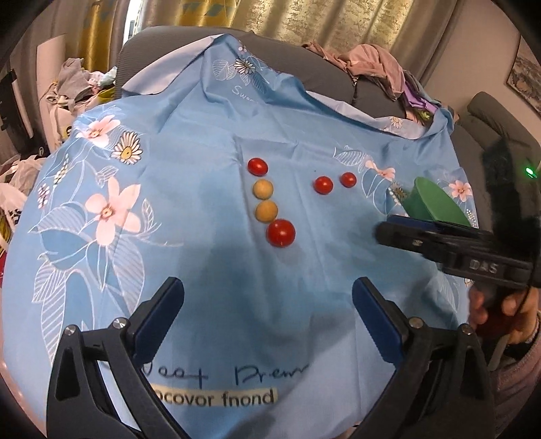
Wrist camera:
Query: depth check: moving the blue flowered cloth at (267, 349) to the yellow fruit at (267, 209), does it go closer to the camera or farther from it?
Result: Farther.
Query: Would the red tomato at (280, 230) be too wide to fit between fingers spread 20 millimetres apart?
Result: Yes.
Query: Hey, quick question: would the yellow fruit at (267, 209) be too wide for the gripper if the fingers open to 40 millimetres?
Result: No.
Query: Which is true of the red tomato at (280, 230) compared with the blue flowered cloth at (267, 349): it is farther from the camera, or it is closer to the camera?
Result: Farther.
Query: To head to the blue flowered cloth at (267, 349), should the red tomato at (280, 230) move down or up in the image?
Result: Down.
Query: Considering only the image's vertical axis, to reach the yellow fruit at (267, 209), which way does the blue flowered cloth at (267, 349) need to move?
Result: Up.
